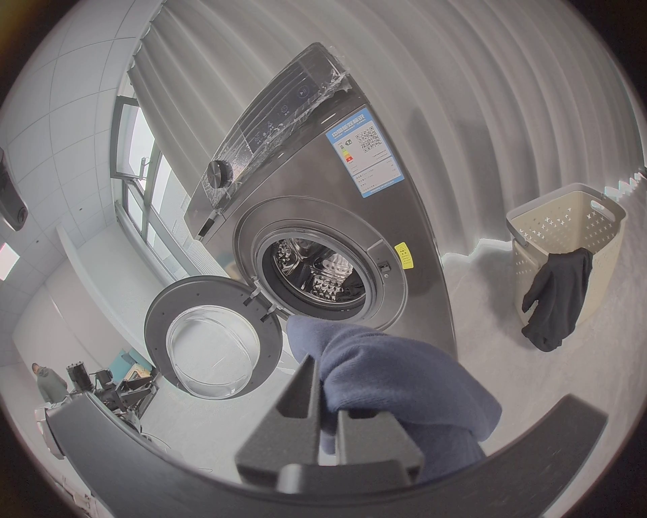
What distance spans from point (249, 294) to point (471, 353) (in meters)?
0.747

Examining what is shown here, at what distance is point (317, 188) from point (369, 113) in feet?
0.440

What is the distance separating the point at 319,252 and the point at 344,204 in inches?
19.53

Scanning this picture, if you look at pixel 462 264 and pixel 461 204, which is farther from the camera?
pixel 462 264

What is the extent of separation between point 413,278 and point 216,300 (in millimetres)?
510

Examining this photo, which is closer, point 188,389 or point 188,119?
point 188,389

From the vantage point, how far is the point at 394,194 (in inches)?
9.22

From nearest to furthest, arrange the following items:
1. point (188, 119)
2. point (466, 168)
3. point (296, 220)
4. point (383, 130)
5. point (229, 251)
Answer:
1. point (383, 130)
2. point (296, 220)
3. point (229, 251)
4. point (466, 168)
5. point (188, 119)

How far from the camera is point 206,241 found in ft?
1.581

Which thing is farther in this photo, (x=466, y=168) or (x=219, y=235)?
(x=466, y=168)

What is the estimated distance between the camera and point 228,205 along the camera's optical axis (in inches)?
13.85

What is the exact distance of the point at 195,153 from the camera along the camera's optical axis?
2.830 feet

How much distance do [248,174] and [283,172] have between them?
7.3cm

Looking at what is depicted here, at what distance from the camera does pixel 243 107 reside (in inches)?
25.08

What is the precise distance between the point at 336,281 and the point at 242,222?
1.525 ft

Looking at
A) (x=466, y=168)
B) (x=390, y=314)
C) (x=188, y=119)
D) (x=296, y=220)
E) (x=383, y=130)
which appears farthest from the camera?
(x=188, y=119)

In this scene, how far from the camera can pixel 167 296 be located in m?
0.383

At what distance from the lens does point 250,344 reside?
0.492 m

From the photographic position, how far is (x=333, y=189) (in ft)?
0.858

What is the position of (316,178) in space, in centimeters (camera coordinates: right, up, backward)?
(-1.3, 12.4, -26.0)

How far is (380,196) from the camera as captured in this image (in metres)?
0.243

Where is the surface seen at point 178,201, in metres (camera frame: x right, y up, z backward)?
(-1.749, 0.678, -1.650)

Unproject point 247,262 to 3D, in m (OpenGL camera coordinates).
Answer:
(-0.219, -0.012, -0.477)
